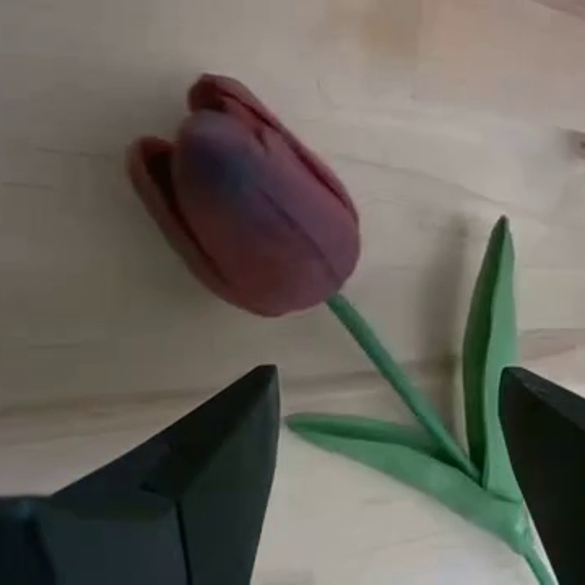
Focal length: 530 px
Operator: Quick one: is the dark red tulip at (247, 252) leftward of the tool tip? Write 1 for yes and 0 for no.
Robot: 1
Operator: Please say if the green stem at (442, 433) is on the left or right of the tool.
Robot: Right.
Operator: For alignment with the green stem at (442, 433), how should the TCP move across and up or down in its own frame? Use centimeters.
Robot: Right 2.7 cm and down 6.1 cm.
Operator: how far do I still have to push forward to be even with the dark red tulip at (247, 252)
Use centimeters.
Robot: About 1.0 cm.
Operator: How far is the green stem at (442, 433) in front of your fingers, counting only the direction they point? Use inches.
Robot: About 2.9 in.
